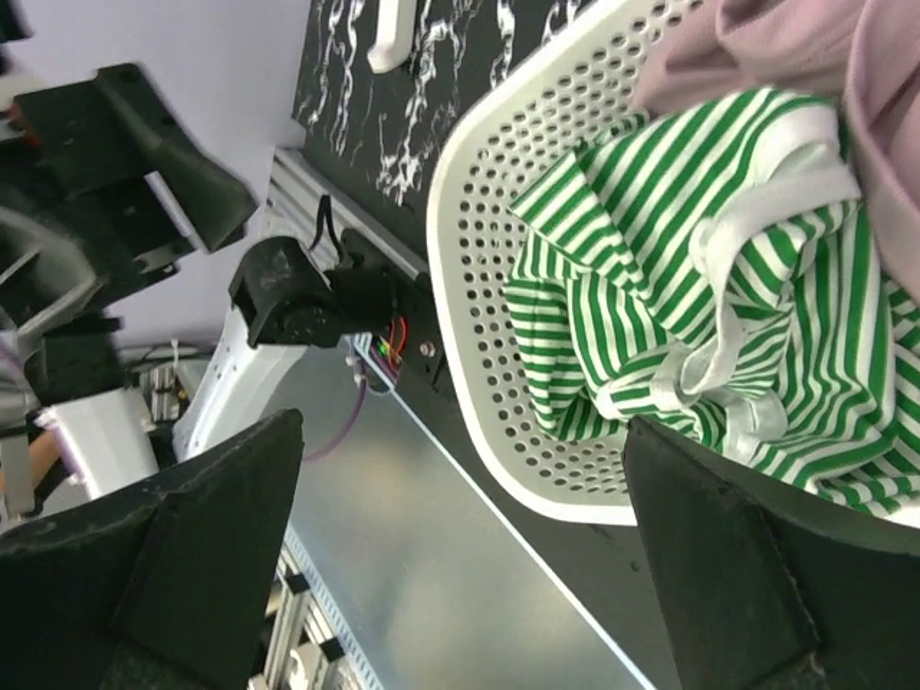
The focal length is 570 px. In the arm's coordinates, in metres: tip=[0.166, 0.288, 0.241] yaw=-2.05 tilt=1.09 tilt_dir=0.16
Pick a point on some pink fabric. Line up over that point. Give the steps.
Pink fabric: at (854, 49)
Spot straight below the gripper: (697, 378)
Gap right in the picture ≈ 0.052 m
Gap up in the picture ≈ 0.115 m
Picture right, in the arm's axes = (cos(yaw), sin(yaw)) = (cos(-2.05), sin(-2.05)) = (-0.461, -0.887)
Picture up, in the arm's axes = (-sin(yaw), cos(yaw)) = (0.887, -0.461)
Move = gap right × picture right + gap up × picture up = 0.052 × (-0.461, -0.887) + 0.115 × (0.887, -0.461) = (0.078, -0.099) m
New position = tip + move = (0.166, 0.288) + (0.078, -0.099) = (0.244, 0.189) m
Length of the move = √(0.078² + (-0.099)²) = 0.126 m
Already lined up (within 0.02 m)? 0.126 ≥ 0.02, so no
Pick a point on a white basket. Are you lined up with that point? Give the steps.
White basket: at (567, 92)
Spot straight below the gripper: (697, 378)
Gap right in the picture ≈ -0.089 m
Gap up in the picture ≈ 0.145 m
Picture right, in the arm's axes = (cos(yaw), sin(yaw)) = (cos(-2.05), sin(-2.05)) = (-0.461, -0.887)
Picture up, in the arm's axes = (-sin(yaw), cos(yaw)) = (0.887, -0.461)
Move = gap right × picture right + gap up × picture up = -0.089 × (-0.461, -0.887) + 0.145 × (0.887, -0.461) = (0.170, 0.012) m
New position = tip + move = (0.166, 0.288) + (0.170, 0.012) = (0.336, 0.300) m
Length of the move = √(0.170² + 0.012²) = 0.170 m
Lined up (within 0.02 m)? 0.170 ≥ 0.02, so no
